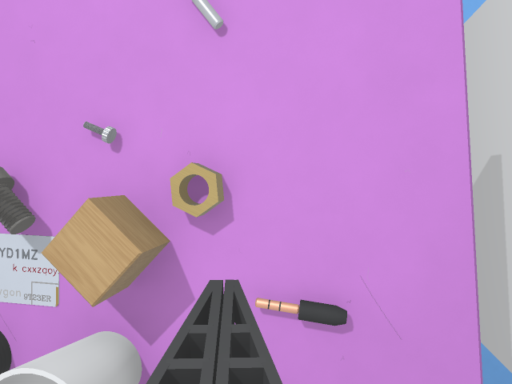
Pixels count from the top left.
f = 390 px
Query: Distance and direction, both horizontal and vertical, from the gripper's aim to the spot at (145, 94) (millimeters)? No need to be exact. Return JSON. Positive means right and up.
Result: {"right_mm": -66, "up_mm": 30}
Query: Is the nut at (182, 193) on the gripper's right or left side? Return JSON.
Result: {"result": "left"}
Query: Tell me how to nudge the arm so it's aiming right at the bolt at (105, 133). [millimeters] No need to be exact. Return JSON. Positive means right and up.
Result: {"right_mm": -92, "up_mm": 8}
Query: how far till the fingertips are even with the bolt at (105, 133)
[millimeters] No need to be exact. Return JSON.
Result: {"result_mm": 152}
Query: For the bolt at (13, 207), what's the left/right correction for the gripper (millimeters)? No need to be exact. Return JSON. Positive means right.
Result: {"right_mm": -160}
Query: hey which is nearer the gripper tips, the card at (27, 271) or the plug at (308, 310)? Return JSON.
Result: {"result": "plug"}
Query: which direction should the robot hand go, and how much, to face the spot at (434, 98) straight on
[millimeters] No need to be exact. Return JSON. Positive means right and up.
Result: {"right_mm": 130, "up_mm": 35}
